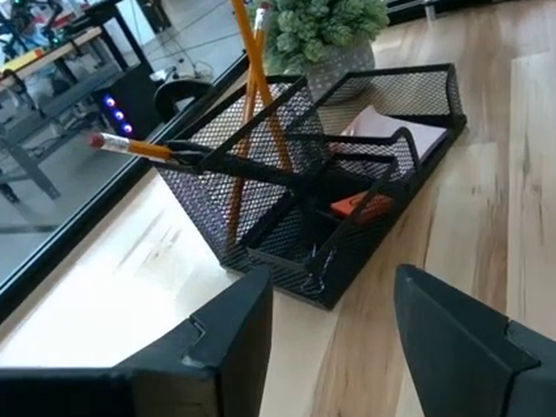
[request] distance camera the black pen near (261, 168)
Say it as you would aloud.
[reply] Eleven inches.
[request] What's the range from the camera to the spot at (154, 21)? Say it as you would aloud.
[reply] Two hundred inches.
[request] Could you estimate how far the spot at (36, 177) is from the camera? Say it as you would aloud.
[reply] One hundred thirty-four inches.
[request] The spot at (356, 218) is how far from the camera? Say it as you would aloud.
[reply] Ten inches.
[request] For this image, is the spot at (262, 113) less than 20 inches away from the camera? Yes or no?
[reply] Yes.
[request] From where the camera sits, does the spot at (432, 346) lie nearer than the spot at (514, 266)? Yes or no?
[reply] Yes.
